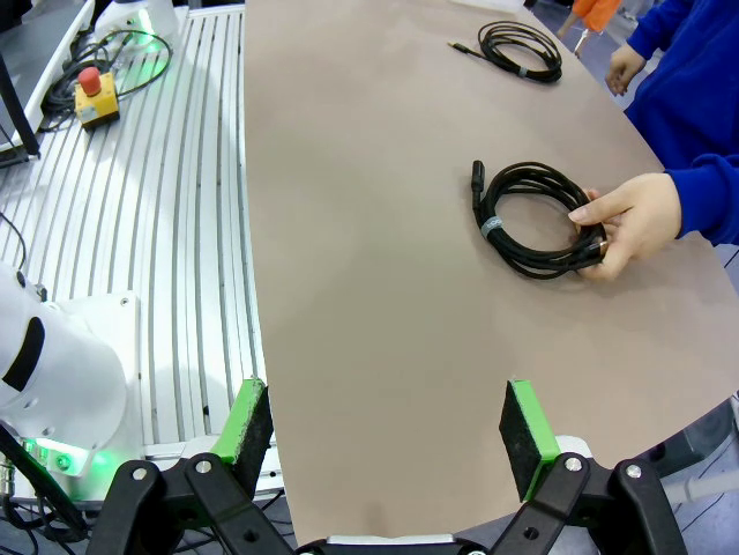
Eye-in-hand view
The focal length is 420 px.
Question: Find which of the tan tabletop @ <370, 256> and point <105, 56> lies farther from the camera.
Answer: Point <105, 56>.

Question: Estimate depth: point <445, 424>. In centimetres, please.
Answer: 29.6 cm.

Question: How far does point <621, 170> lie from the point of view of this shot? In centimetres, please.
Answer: 48.4 cm.

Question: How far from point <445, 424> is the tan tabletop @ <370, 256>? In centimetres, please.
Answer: 15.3 cm.

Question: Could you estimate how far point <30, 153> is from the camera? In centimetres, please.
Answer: 47.7 cm.

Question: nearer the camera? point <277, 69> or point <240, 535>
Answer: Point <240, 535>.

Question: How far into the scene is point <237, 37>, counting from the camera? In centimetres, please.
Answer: 76.7 cm.

